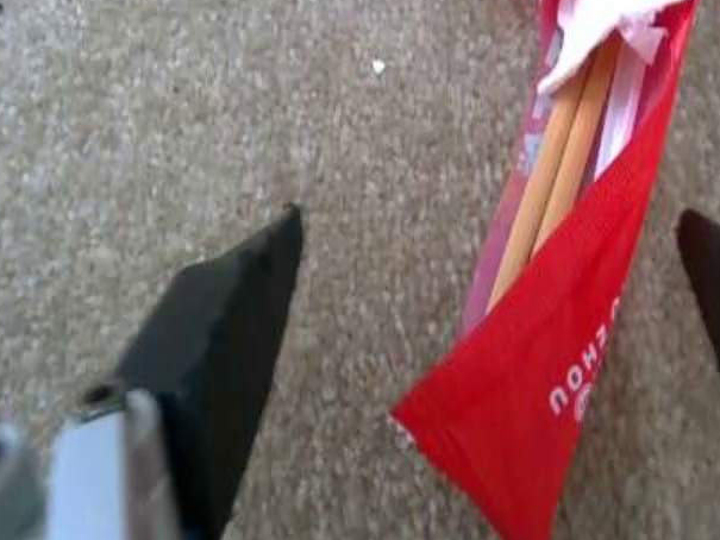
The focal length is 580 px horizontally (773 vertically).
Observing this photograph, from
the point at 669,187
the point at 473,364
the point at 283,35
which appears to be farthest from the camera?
the point at 283,35

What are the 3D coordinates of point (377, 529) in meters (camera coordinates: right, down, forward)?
(0.004, 0.043, 0.131)

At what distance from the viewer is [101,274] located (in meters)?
0.16

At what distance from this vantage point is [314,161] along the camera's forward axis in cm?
16.9

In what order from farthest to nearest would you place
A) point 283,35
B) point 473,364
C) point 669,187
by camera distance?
1. point 283,35
2. point 669,187
3. point 473,364

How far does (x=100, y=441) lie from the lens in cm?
7.8

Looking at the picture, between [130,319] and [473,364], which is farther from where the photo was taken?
[130,319]

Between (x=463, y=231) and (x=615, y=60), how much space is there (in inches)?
2.15

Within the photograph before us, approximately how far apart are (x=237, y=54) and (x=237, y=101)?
14mm

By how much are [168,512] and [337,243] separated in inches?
3.26

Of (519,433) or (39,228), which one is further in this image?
(39,228)

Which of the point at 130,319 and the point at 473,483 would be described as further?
the point at 130,319

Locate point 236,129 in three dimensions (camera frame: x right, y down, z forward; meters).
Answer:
(-0.036, -0.031, 0.176)

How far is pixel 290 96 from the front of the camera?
0.18m

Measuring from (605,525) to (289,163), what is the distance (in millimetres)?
109

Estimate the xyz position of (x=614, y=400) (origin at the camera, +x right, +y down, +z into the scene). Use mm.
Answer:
(62, 24, 135)

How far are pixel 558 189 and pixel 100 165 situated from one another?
0.13 metres

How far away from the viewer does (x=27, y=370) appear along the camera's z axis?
0.502ft

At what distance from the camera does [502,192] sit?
156 mm

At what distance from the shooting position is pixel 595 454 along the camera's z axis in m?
0.13

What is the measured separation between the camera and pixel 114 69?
0.19 m

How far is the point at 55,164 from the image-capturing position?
177 mm

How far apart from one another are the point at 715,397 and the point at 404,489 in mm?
78
